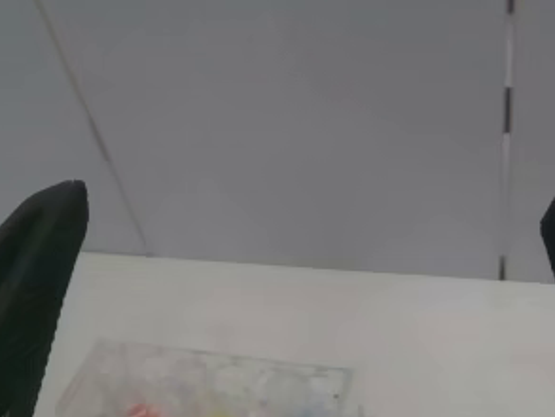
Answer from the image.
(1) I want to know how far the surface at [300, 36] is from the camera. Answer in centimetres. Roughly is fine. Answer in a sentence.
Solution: The surface at [300, 36] lies at roughly 52 cm from the camera.
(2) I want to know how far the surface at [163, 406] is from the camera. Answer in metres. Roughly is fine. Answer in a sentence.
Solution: The estimated depth of the surface at [163, 406] from the camera is 0.57 m.
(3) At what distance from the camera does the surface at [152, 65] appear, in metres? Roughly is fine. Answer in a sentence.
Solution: The z-distance from the camera to the surface at [152, 65] is 0.58 m.
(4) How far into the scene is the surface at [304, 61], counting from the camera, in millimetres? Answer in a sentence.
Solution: From the viewpoint of this photo, the surface at [304, 61] is 538 mm away.
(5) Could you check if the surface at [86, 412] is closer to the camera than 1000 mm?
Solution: Yes
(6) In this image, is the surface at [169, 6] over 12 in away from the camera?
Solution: Yes
